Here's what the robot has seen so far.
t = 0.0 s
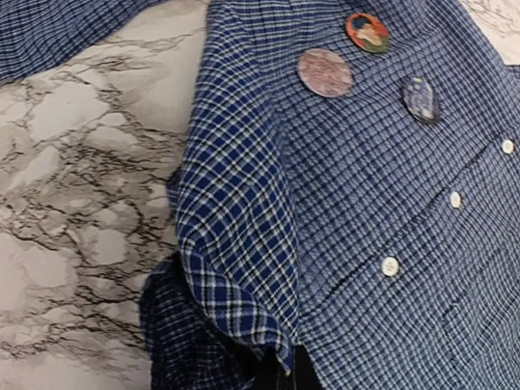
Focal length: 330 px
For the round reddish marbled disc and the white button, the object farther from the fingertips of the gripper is the round reddish marbled disc.
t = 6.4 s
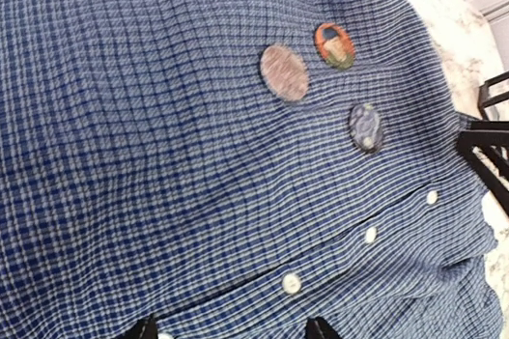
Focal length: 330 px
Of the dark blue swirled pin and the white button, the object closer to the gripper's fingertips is the white button.
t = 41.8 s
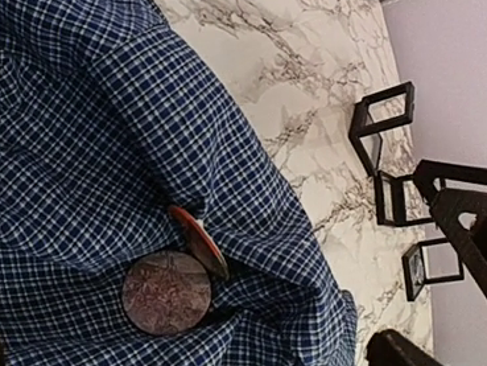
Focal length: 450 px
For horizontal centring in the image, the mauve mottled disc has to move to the right.
